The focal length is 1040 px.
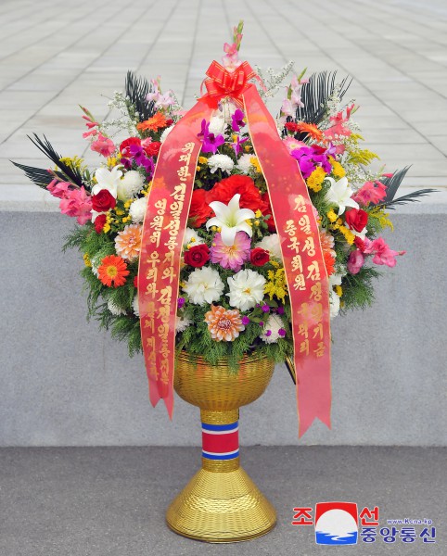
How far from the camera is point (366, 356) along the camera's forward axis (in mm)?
5316

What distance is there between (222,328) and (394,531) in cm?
130

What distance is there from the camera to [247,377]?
13.8 feet

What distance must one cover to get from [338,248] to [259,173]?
437 millimetres

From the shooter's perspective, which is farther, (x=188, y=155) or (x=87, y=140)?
(x=87, y=140)

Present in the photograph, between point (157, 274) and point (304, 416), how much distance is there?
32.1 inches

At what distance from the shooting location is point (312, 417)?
413 centimetres

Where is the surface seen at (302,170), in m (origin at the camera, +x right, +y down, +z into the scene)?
(0.31, -0.42, 4.05)

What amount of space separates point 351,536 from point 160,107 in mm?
1990

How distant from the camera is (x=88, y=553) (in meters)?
4.30

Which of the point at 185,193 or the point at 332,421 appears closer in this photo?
the point at 185,193

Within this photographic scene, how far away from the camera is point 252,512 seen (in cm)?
443

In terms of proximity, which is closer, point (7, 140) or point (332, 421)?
point (332, 421)

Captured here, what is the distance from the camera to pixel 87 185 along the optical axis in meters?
4.36

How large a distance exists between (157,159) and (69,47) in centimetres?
1024

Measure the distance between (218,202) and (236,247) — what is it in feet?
0.60

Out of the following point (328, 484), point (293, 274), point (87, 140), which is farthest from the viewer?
point (87, 140)

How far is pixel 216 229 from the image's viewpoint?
3955mm

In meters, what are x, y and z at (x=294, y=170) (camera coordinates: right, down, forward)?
(0.27, -0.41, 4.00)

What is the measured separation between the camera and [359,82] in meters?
10.5

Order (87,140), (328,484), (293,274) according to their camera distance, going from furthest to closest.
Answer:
(87,140) > (328,484) > (293,274)

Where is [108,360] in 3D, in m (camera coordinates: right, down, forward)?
(-0.59, 0.42, 5.31)

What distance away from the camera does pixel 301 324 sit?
3.97 m
